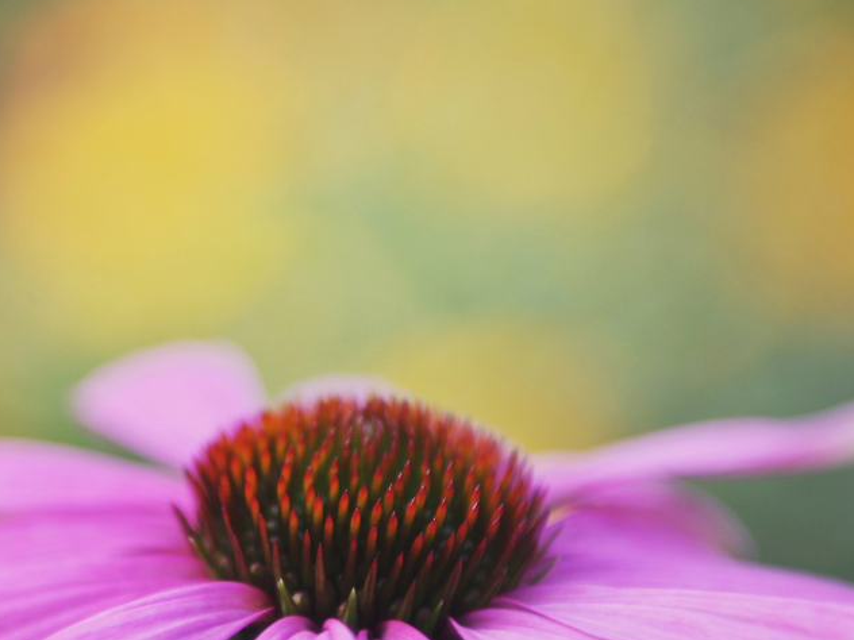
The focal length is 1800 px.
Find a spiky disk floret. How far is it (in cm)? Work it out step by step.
Position in the image: (366, 511)
Opposite edges: (199, 497), (542, 527)
Size in the image = √((542 - 199)² + (527 - 497)²) = 344 px
Actual size ≈ 3.0 cm
Distance = focal length × actual size / size in the image = 1800 × 3.0 / 344 = 15.7 cm
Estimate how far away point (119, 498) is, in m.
0.173
